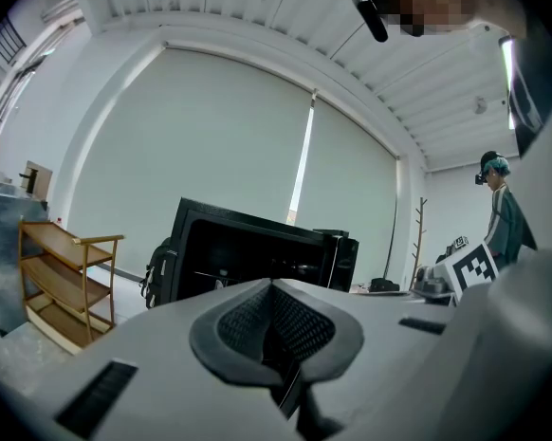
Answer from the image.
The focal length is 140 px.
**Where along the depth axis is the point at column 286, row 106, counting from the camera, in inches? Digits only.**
45.7

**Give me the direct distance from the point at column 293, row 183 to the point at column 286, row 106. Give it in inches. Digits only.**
31.4

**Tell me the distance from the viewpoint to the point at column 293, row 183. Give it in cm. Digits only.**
119.0

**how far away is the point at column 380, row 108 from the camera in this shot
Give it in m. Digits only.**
1.374

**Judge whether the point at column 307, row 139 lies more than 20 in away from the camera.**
Yes

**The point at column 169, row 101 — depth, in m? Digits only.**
0.769

